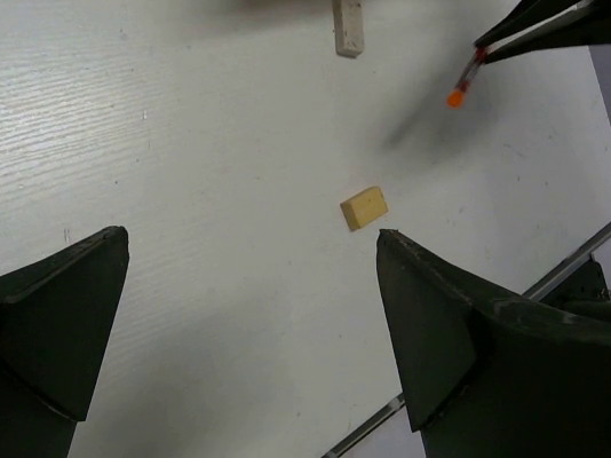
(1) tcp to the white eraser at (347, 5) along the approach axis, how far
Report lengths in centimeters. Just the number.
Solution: 25.1
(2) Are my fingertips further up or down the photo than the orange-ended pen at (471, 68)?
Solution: down
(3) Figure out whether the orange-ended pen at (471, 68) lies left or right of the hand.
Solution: right
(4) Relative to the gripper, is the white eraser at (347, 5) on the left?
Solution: no
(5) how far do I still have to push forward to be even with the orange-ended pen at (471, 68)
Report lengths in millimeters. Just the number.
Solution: 206
